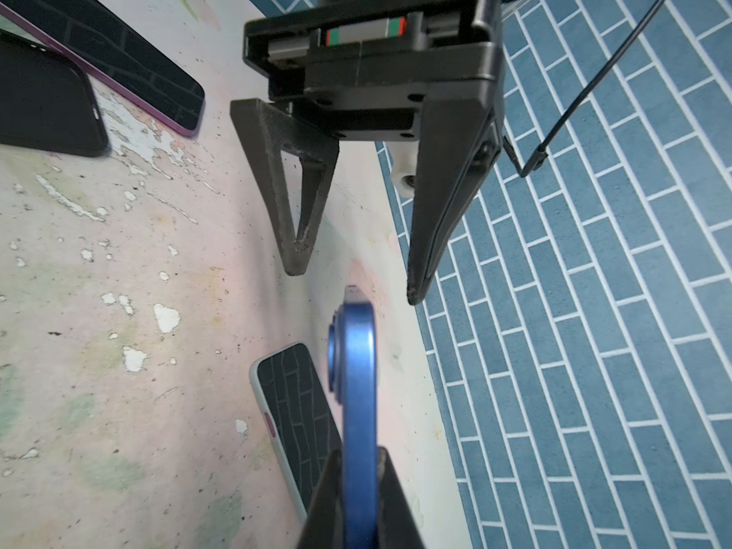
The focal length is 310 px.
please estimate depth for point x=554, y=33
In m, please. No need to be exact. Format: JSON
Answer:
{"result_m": 0.59}
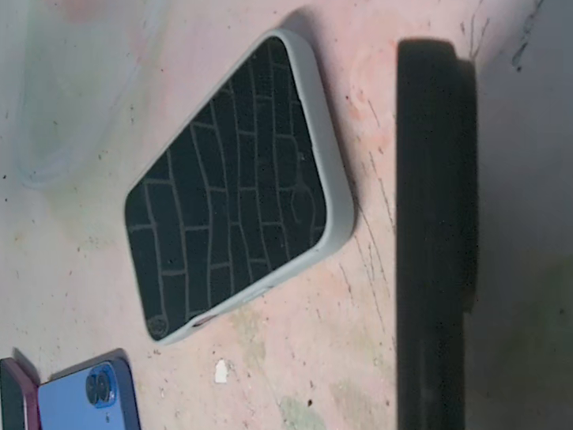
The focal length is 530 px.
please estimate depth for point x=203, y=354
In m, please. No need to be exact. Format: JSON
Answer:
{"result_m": 0.26}
